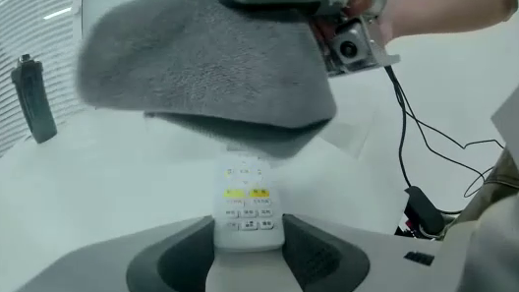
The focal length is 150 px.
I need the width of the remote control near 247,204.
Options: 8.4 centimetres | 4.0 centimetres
4.0 centimetres
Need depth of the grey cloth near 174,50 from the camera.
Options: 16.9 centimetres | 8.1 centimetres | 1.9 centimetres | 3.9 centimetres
8.1 centimetres
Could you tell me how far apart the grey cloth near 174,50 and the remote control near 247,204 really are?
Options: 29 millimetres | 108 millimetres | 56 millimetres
108 millimetres
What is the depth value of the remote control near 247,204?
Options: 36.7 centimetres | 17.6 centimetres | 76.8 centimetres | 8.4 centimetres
8.4 centimetres
